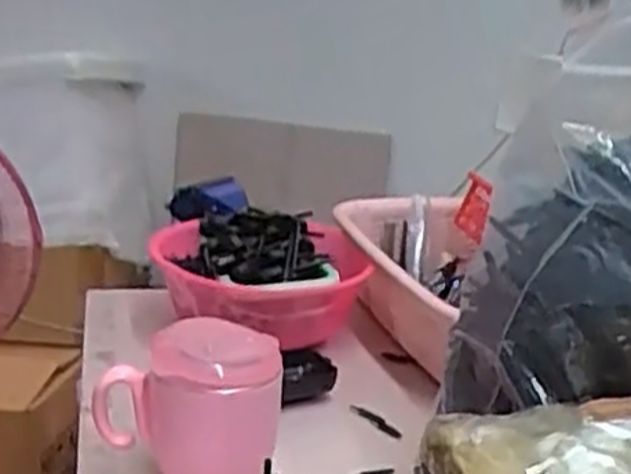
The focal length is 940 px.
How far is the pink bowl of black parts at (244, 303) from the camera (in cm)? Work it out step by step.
Edges: (151, 261), (373, 267)
Real size: about 19.2 cm
Size in the image = sqrt((373 - 151)^2 + (267 - 261)^2) = 222 px
Depth = focal length * real size / size in the image = 940 * 19.2 / 222 = 81.3 cm
